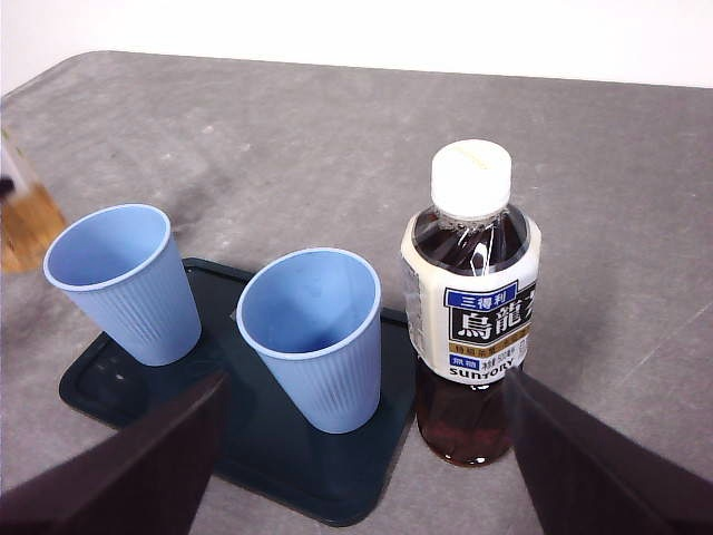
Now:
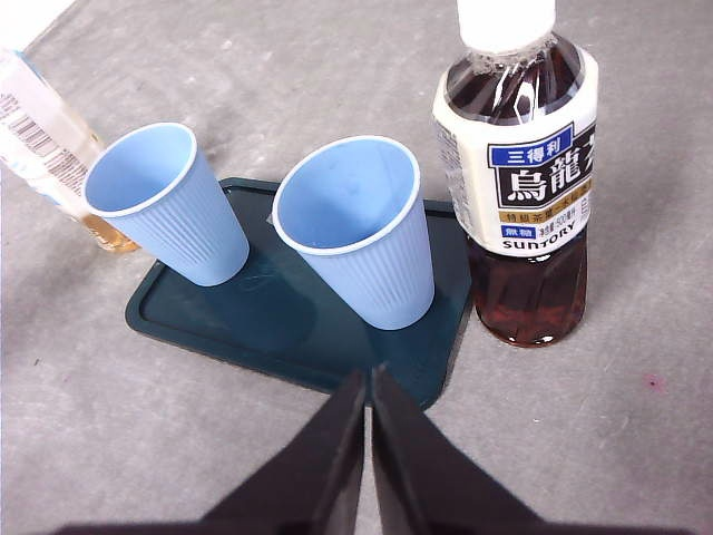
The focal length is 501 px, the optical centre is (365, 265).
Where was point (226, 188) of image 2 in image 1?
[188, 268]
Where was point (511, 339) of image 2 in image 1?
[448, 456]
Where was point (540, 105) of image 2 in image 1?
[492, 263]
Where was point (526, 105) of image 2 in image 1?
[480, 261]
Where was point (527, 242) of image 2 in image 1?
[471, 372]
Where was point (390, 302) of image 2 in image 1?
[337, 408]
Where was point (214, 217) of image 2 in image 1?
[173, 300]
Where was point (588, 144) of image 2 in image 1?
[529, 297]
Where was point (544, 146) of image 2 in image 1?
[492, 297]
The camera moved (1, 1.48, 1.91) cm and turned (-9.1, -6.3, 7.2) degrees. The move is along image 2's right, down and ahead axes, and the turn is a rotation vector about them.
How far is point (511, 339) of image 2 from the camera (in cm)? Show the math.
Match in image 1: (448, 456)
Lens distortion: small
With the camera's turn undone = (448, 456) rotated by (9.1, 6.3, -7.2) degrees = (519, 358)
Shift in y = 358 - 339 = 19 px
Pixels from centre = 358 - 265 = 93 px
Depth = (focal length * move down - pixels from centre * move ahead) / shift = (501 * 1.48 - 93 * 1.91) / 19 = (741.48 - 177.63) / 19 = 563.85 / 19 = 29.7 cm
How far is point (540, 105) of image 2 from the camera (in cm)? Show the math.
Match in image 1: (492, 263)
Lens distortion: small
With the camera's turn undone = (492, 263) rotated by (9.1, 6.3, -7.2) degrees = (549, 161)
Shift in y = 161 - 105 = 56 px
Pixels from centre = 161 - 265 = -104 px
Depth = (focal length * move down - pixels from centre * move ahead) / shift = (501 * 1.48 - (-104) * 1.91) / 56 = (741.48 - (-198.64)) / 56 = 940.12 / 56 = 16.8 cm
